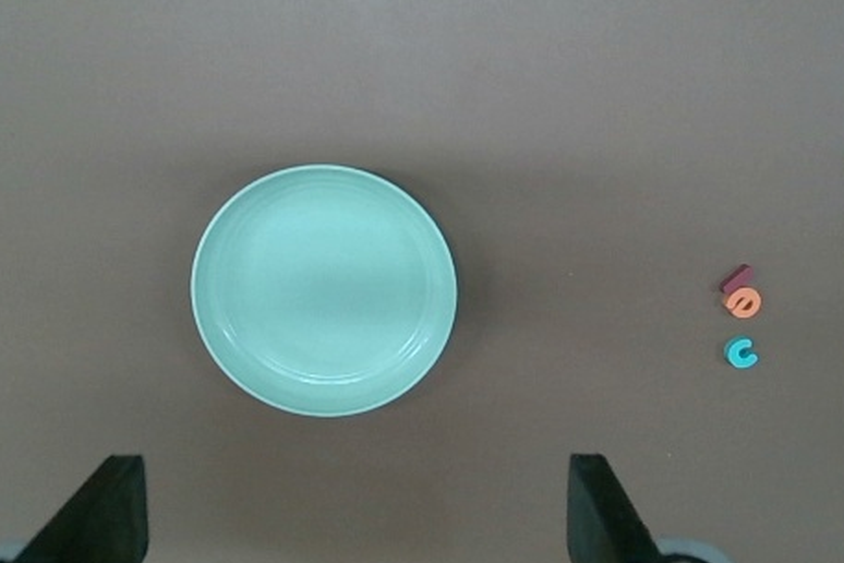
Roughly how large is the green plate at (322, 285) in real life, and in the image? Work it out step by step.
Physical span ≈ 19.6 cm
Edge pixels: (192, 290), (455, 290)
Apparent span = 455 − 192 = 263 px
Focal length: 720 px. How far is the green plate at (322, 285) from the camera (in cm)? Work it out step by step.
Depth = focal length × physical span ÷ apparent span = 720 × 19.6 ÷ 263 = 53.7 cm
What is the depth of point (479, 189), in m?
0.544
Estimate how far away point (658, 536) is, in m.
0.604
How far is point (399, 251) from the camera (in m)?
0.545
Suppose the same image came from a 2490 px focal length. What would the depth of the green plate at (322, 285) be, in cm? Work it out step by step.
Depth = focal length × physical span ÷ apparent span = 2490 × 19.6 ÷ 263 = 185.6 cm
